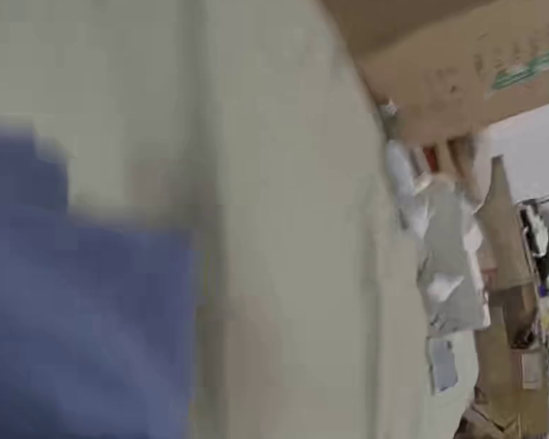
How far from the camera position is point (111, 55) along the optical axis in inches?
8.65

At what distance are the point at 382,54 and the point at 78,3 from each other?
0.535 meters

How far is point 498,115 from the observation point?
89.6 cm

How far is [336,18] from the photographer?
68.4 cm

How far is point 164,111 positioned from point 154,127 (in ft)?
0.058

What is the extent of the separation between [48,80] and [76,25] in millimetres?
55

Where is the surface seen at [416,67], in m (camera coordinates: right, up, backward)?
(0.259, 0.271, -0.680)

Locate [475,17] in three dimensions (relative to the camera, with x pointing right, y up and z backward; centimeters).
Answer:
(33.5, 32.9, -57.2)

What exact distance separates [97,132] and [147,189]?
4.0 cm

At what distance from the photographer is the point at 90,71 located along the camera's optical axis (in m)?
0.204

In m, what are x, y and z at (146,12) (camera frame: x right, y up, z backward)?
(-0.082, 0.154, -0.265)

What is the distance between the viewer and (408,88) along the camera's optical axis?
2.402ft

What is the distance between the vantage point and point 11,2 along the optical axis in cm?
17.6

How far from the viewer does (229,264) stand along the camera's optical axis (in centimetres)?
24.4

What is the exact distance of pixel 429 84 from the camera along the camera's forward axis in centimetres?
73.4

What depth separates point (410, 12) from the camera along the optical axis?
0.615m
